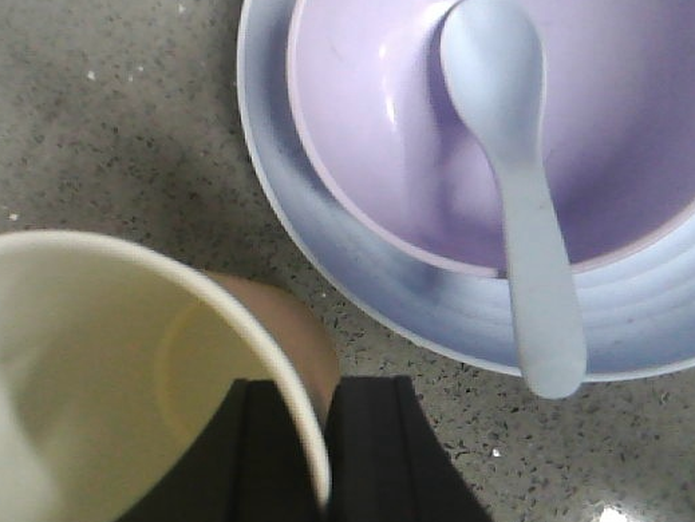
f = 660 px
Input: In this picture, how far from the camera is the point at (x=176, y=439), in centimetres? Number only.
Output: 18.4
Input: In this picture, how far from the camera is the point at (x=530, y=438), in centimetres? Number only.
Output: 24.9
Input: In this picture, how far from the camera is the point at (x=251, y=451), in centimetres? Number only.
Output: 8.7
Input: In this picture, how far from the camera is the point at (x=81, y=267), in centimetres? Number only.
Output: 11.1
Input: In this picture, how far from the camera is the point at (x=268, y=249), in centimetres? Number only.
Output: 26.6
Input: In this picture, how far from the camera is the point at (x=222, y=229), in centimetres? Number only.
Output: 26.9
